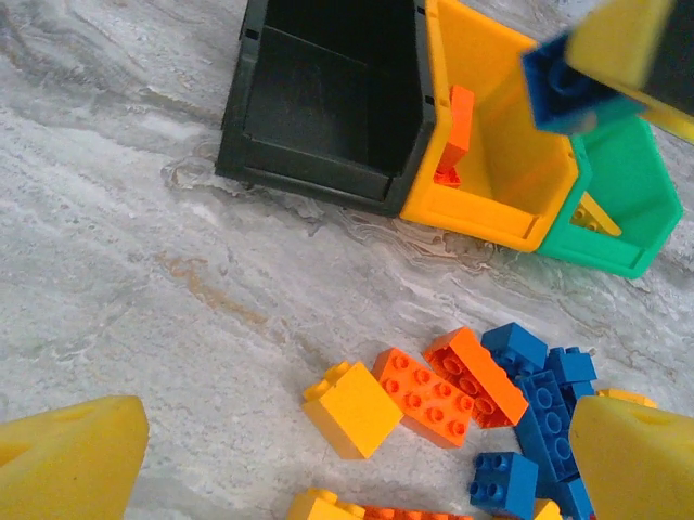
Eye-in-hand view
Among the orange-yellow bin seen at column 493, row 173 and the green bin seen at column 629, row 195, the end effector's fingertips are closer to the orange-yellow bin.
The camera sees the yellow lego seen at column 591, row 217 at a depth of 0.371 m.
The side of the gripper that the yellow lego seen at column 591, row 217 is on is the right.
